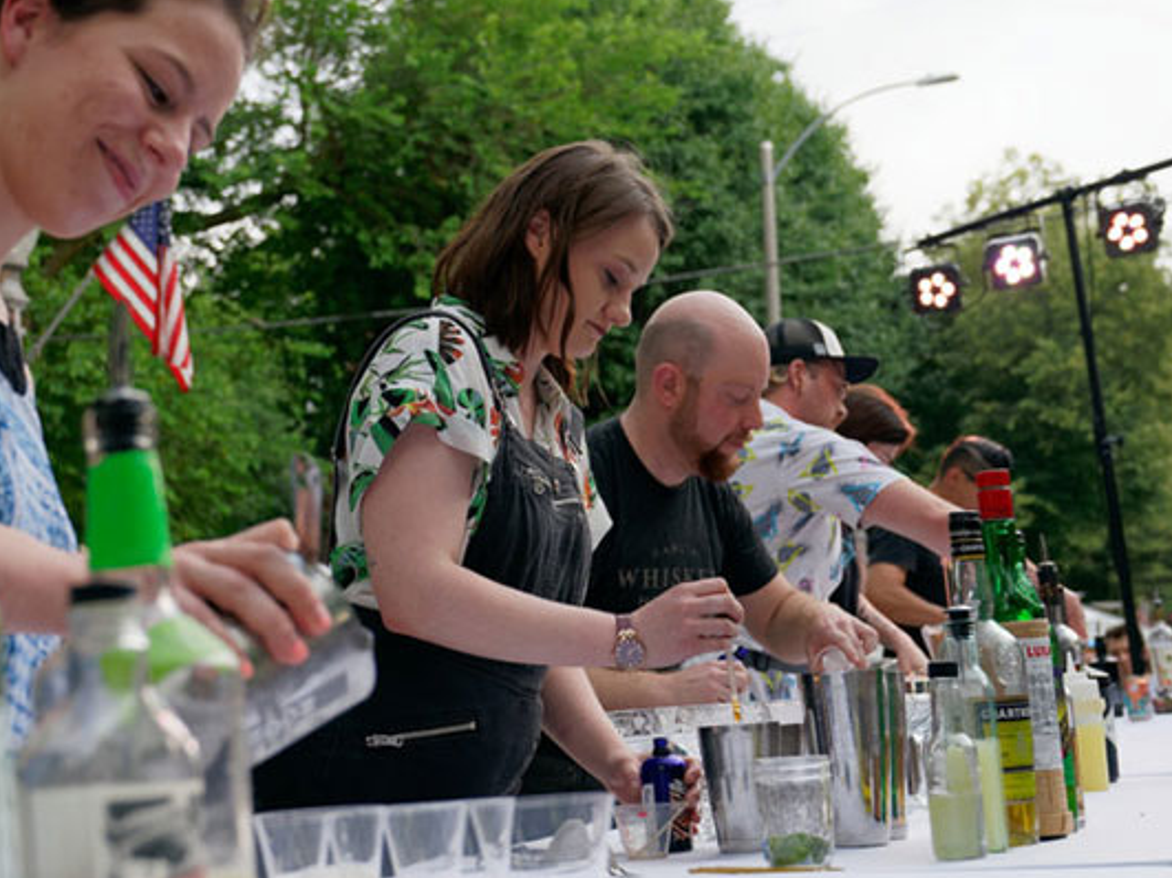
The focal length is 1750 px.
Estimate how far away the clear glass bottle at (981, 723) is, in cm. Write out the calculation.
Edge pixels: (953, 607), (1006, 848)
True size ≈ 29.1 cm
Size in pixels = √((1006 - 953)² + (848 - 607)²) = 247 px
Distance from the camera = focal length · true size / size in pixels = 1750 · 29.1 / 247 = 206.2 cm
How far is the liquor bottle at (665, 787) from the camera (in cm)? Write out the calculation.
Edge pixels: (662, 737), (667, 852)
True size ≈ 15.6 cm
Size in pixels = √((667 - 662)² + (852 - 737)²) = 115 px
Distance from the camera = focal length · true size / size in pixels = 1750 · 15.6 / 115 = 237.4 cm
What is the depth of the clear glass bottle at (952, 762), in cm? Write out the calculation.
Edge pixels: (946, 661), (959, 861)
True size ≈ 23.2 cm
Size in pixels = √((959 - 946)² + (861 - 661)²) = 200 px
Distance from the camera = focal length · true size / size in pixels = 1750 · 23.2 / 200 = 203.0 cm
